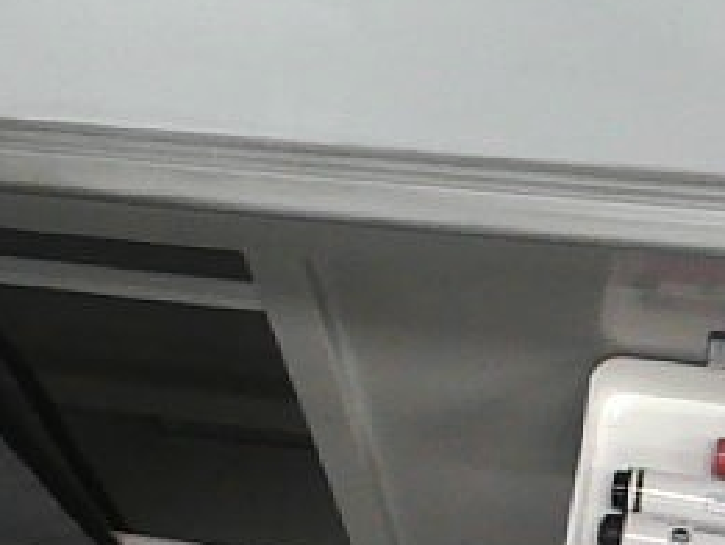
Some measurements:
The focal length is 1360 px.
I want to know how far the point at (606, 215) is from the camera. I need it in cm. A rough figure will do. Just the number.
=> 32
Next, the distance between the point at (606, 215) and the point at (709, 501). I need it in cm. A rough figure will do. Just the number.
=> 14
Which is more close to camera, the point at (520, 351) or the point at (193, 173)?
=> point at (193, 173)
